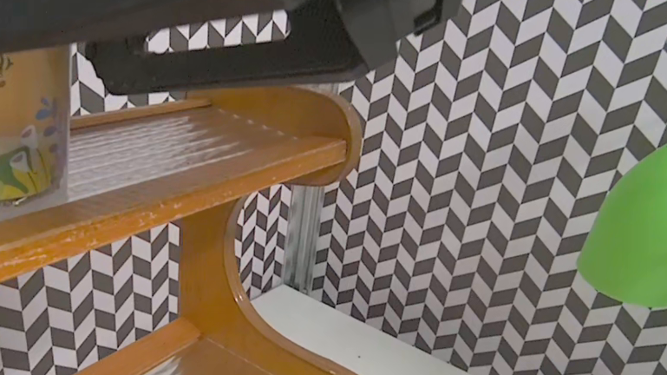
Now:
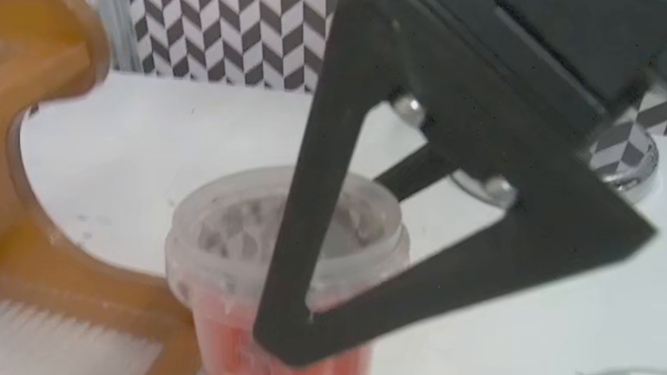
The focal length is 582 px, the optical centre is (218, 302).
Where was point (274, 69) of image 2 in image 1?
[429, 327]
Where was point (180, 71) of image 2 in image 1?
[345, 296]
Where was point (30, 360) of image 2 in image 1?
out of view
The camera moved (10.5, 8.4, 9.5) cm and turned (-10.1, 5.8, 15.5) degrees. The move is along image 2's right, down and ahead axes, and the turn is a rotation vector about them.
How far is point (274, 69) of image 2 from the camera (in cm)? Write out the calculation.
In image 1: (429, 327)
Lens distortion: small, but non-square pixels can throw off triangulation
Estimated depth ≈ 63.8 cm
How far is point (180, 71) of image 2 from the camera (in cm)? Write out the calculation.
In image 1: (345, 296)
Lens distortion: small, but non-square pixels can throw off triangulation
Estimated depth ≈ 69.6 cm
